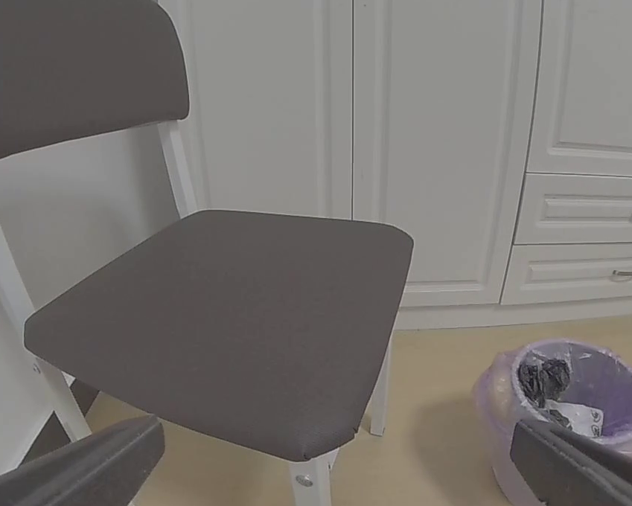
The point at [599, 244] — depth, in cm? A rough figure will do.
approx. 87 cm
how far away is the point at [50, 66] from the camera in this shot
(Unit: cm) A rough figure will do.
approx. 36 cm
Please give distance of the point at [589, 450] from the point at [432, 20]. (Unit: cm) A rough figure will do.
approx. 81 cm
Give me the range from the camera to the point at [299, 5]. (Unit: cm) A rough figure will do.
approx. 67 cm
